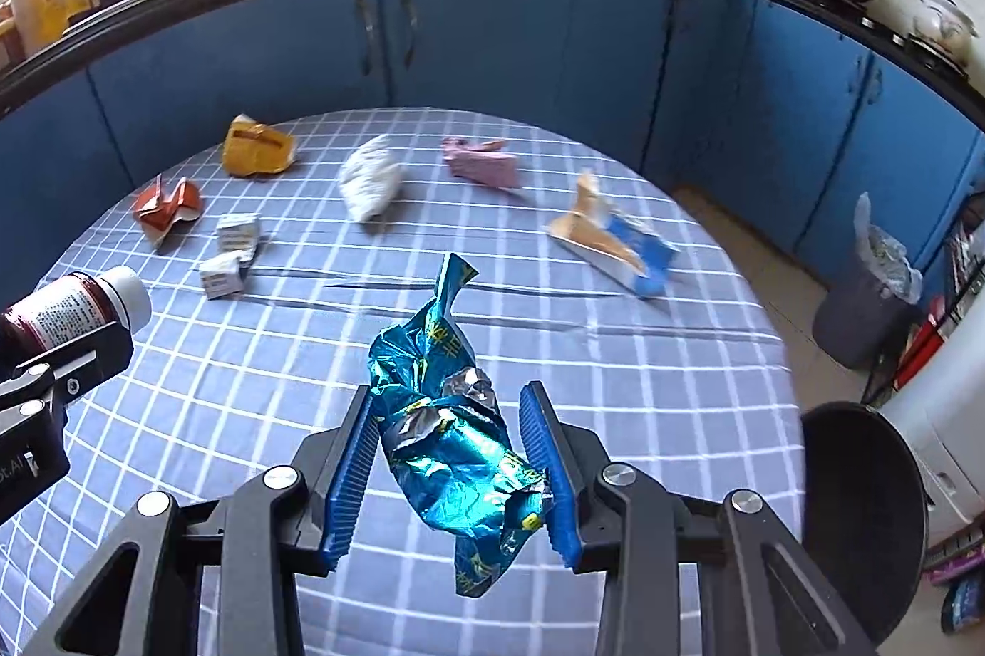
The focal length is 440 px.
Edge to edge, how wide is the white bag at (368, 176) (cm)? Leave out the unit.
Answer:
4.8
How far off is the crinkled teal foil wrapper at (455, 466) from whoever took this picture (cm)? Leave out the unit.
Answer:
9.1
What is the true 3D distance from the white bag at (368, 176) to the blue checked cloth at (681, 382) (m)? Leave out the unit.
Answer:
0.241
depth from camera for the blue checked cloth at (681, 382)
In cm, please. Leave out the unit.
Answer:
20.6
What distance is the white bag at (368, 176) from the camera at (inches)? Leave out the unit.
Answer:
11.8
